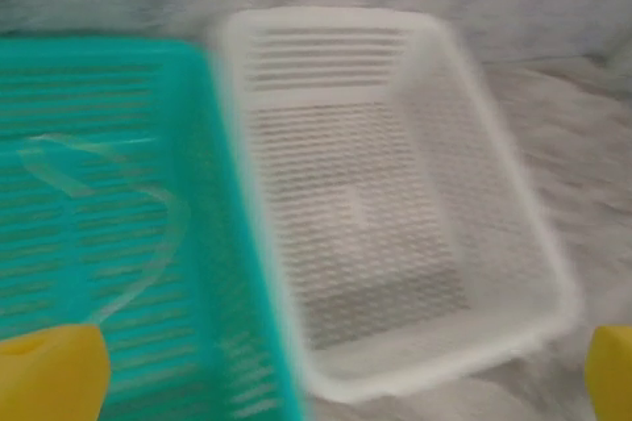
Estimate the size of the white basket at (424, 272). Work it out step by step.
True size: about 35.6 cm
Edges: (331, 8), (454, 376)
Size in pixels = sqrt((454 - 331)^2 + (376 - 8)^2) = 388 px
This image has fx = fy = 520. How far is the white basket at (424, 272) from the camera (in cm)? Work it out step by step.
Distance = focal length * true size / size in pixels = 520 * 35.6 / 388 = 47.7 cm
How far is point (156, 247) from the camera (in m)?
0.449
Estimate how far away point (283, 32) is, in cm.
50.7
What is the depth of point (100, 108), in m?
0.455
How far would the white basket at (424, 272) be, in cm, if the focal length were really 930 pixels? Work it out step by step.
Distance = focal length * true size / size in pixels = 930 * 35.6 / 388 = 85.3 cm
